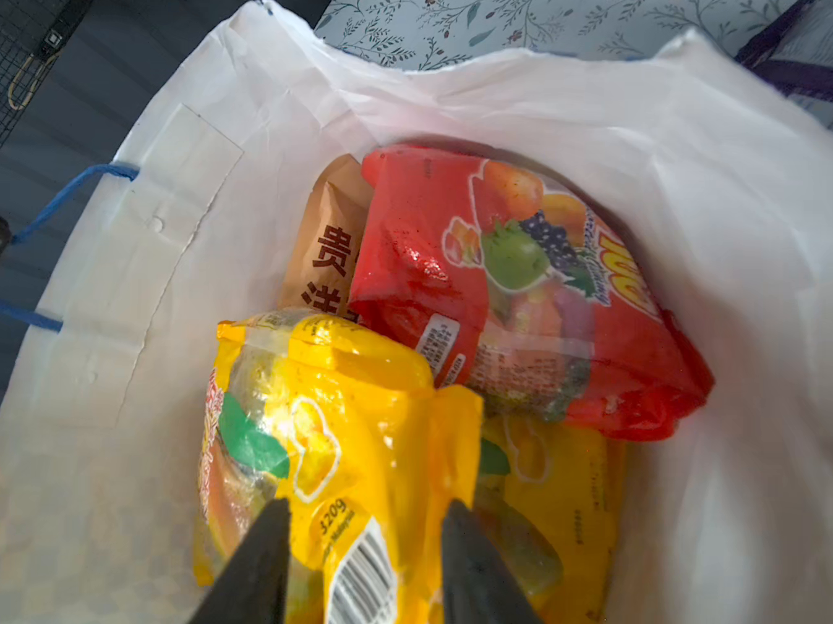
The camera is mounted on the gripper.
**Counting sideways only, which of the red fruit packet at (496, 277) or the yellow packet at (335, 431) sits farther from the right side of the frame?**
the yellow packet

**Supposing the image were spun a quarter turn four times, would the yellow packet at (335, 431) lie to the left or right of the red fruit packet at (496, 277)?**
left

**Pushing a blind up over this picture from the bottom, which disappears first: the red fruit packet at (496, 277) or the yellow packet at (335, 431)?**
the yellow packet

